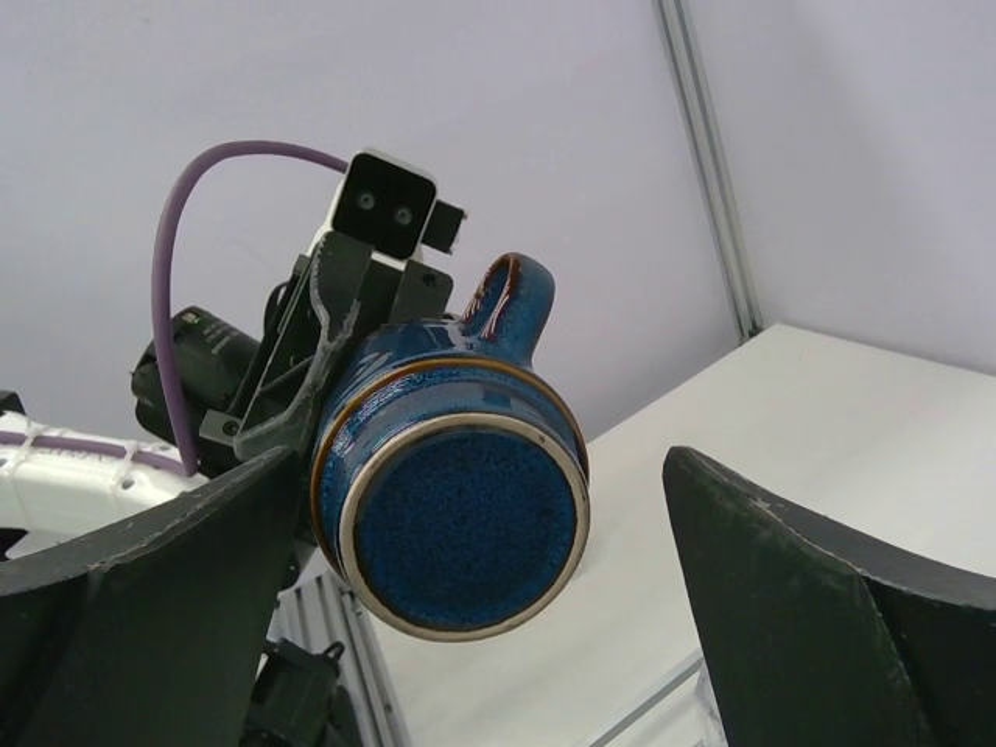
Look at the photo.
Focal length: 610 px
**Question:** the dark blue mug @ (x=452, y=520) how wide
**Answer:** 5.9 cm.

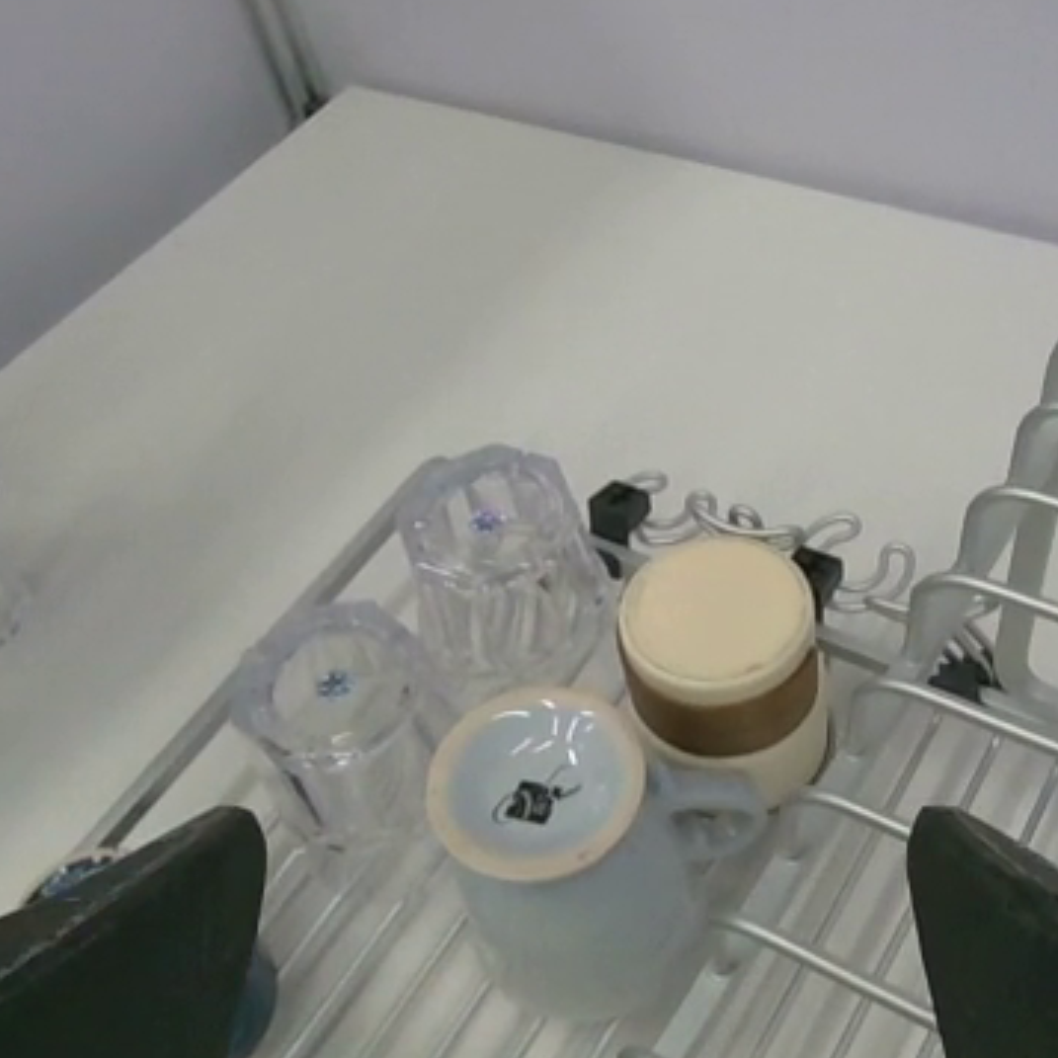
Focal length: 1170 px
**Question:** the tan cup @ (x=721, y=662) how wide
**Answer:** 6.3 cm.

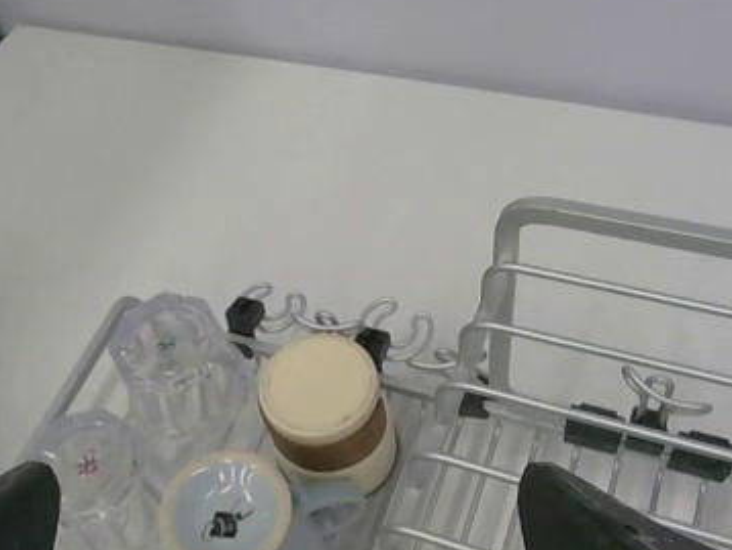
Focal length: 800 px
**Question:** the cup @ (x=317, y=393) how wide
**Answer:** 6.3 cm.

